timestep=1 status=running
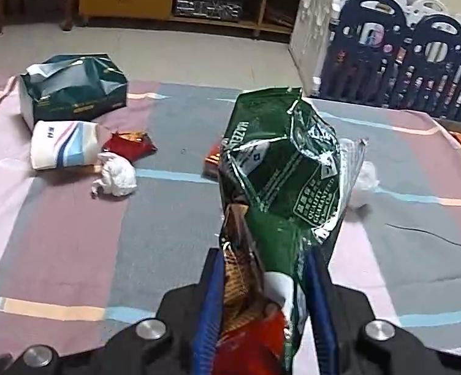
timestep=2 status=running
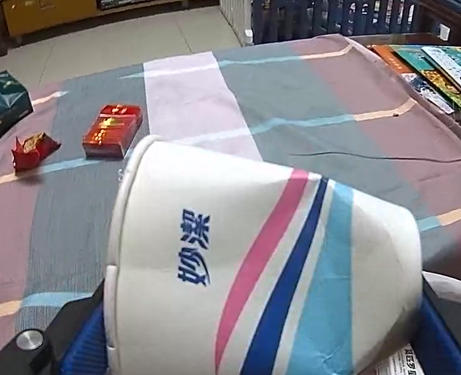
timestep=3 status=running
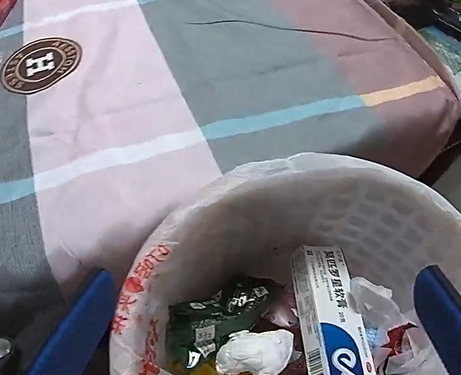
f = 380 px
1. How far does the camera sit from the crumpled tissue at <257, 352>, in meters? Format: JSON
{"value_m": 0.261}
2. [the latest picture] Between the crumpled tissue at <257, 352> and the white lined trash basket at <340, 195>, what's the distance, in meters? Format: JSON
{"value_m": 0.136}
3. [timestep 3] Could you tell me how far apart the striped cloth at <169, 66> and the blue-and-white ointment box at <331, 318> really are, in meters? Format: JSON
{"value_m": 0.254}
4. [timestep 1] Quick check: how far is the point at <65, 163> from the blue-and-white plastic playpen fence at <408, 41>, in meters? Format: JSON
{"value_m": 1.652}
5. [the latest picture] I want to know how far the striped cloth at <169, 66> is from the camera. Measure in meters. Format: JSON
{"value_m": 0.318}
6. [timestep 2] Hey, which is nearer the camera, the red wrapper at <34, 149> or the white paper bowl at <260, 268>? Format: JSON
{"value": "white paper bowl"}
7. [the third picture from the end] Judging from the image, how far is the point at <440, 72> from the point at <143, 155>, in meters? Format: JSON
{"value_m": 1.713}
